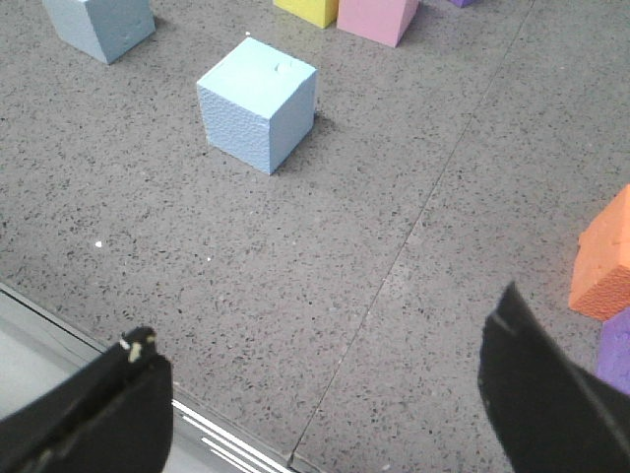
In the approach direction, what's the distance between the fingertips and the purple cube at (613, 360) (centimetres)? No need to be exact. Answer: 14
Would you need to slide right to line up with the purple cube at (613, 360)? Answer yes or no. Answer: Yes
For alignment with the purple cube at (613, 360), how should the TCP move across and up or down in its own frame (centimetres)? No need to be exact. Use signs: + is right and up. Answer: 17, -10
